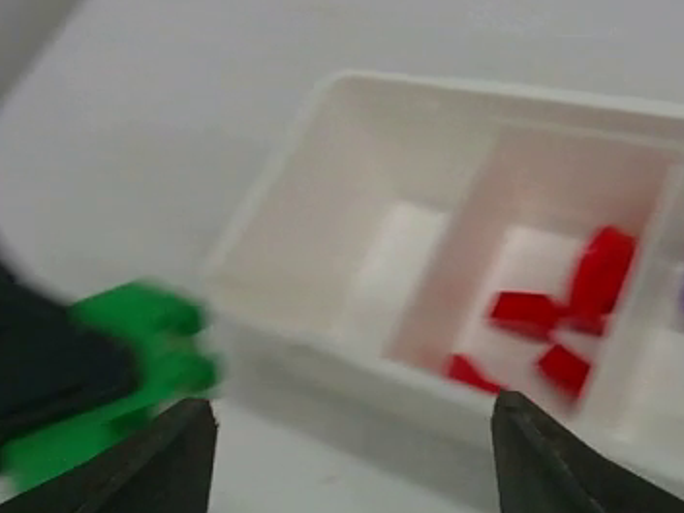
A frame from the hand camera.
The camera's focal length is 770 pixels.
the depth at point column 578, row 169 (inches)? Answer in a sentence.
Point column 578, row 169 has a depth from the camera of 13.6 in.
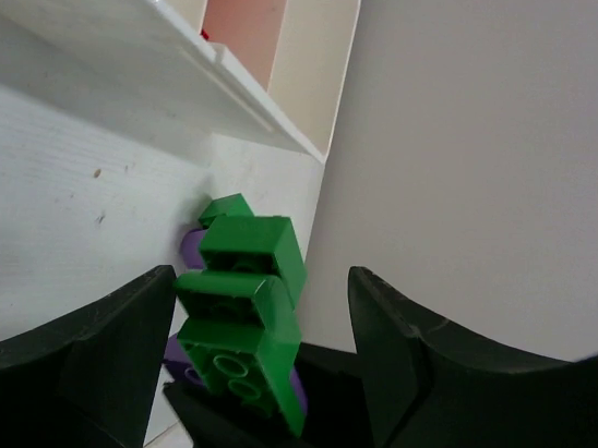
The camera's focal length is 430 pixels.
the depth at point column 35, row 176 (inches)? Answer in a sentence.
Point column 35, row 176 has a depth from the camera of 7.5 in.
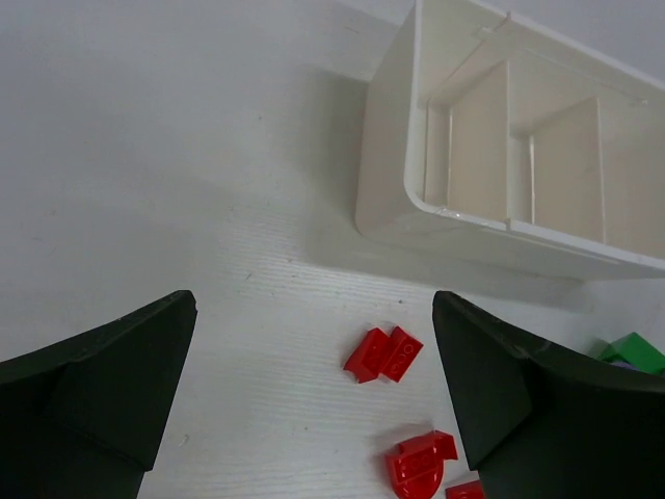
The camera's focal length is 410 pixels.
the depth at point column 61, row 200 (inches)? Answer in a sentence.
Point column 61, row 200 has a depth from the camera of 8.9 in.
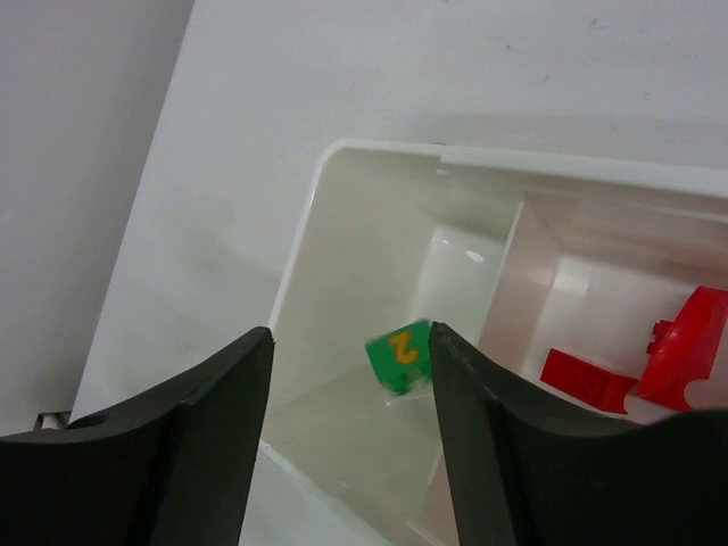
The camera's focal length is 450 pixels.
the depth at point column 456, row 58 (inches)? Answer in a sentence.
Point column 456, row 58 has a depth from the camera of 10.8 in.
